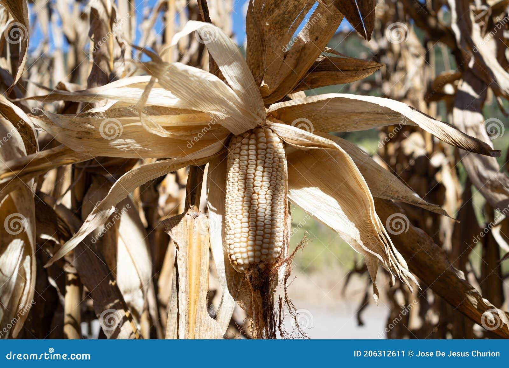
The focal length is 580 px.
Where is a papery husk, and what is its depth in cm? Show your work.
Position in the image: (369, 117)
Opposite edges: (271, 105), (499, 152)
Apparent span = √((499 - 271)² + (152 - 105)²) = 233 px
Physical span ≈ 25.7 cm
Depth = focal length × physical span / apparent span = 580 × 25.7 / 233 = 64.0 cm
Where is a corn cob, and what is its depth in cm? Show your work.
Position in the image: (256, 199)
Opposite edges: (253, 269), (258, 128)
Apparent span = √((258 - 253)² + (269 - 128)²) = 141 px
Physical span ≈ 14.5 cm
Depth = focal length × physical span / apparent span = 580 × 14.5 / 141 = 59.6 cm
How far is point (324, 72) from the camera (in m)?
0.673
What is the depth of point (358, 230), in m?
0.630
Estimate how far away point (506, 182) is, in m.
0.790
